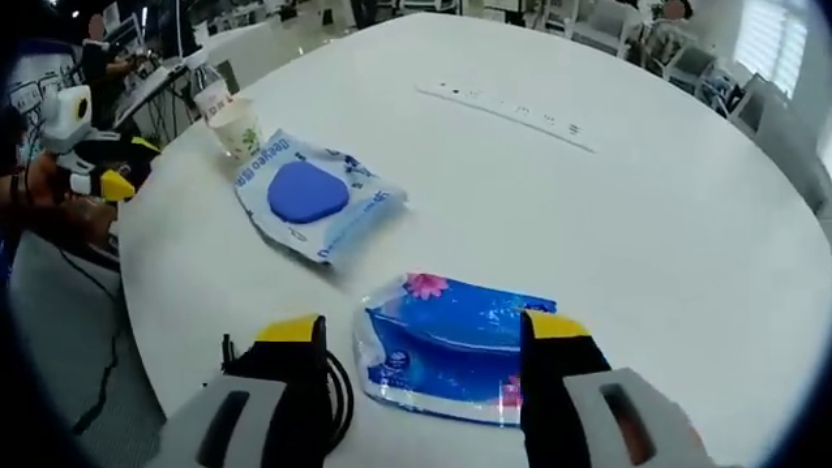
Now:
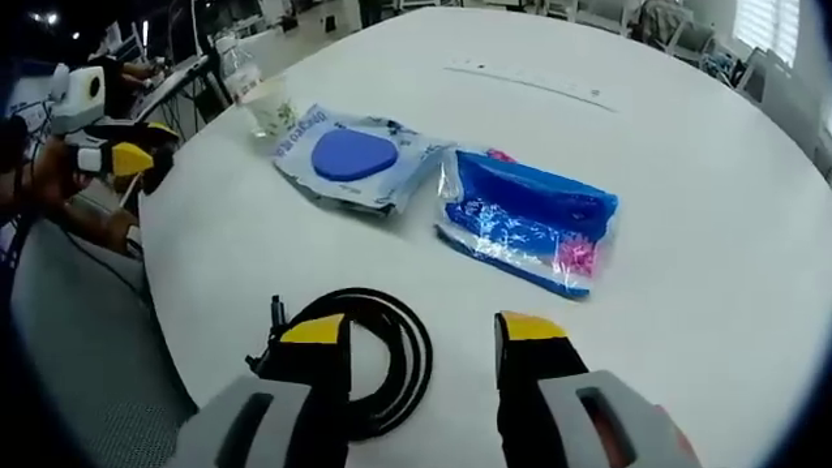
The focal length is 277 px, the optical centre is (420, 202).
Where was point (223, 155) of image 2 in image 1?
[194, 171]
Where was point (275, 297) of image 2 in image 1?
[226, 336]
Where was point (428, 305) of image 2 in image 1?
[356, 363]
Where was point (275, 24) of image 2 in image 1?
[274, 12]
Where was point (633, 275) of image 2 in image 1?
hidden
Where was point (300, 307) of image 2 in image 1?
[249, 345]
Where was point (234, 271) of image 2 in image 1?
[196, 301]
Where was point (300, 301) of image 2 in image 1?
[249, 341]
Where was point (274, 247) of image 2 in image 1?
[230, 283]
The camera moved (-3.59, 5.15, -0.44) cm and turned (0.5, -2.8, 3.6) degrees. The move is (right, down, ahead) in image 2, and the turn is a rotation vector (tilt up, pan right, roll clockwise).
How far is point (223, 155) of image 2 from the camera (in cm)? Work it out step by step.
In image 1: (194, 171)
Lens distortion: too large to triangulate
Depth ≈ 36.9 cm
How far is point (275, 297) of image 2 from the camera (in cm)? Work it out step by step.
In image 1: (226, 336)
Lens distortion: too large to triangulate
Depth ≈ 17.7 cm
